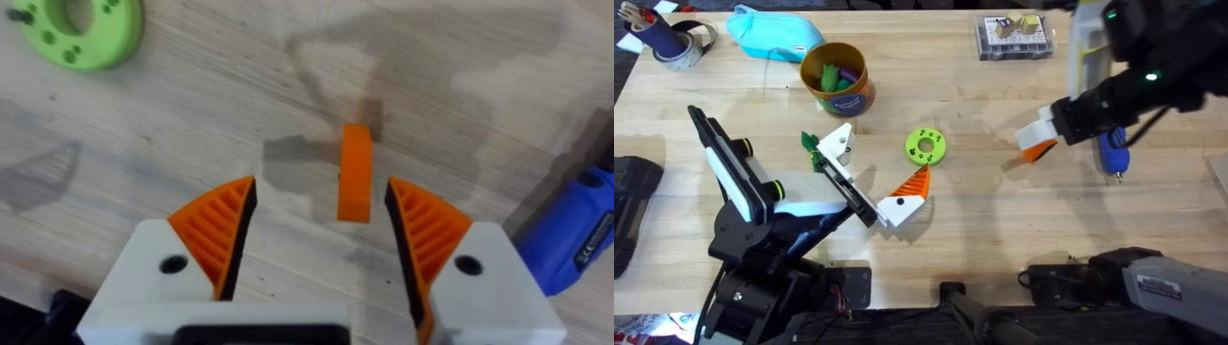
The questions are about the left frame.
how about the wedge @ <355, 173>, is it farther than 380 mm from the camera No
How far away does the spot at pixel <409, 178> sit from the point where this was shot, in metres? Roughly 0.291 m.
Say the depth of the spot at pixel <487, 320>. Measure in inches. About 3.1 in.
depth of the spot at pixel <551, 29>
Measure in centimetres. About 24.4 cm.
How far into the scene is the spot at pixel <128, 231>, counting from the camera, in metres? The spot at pixel <128, 231> sits about 0.331 m away.
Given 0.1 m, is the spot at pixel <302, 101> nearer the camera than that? No
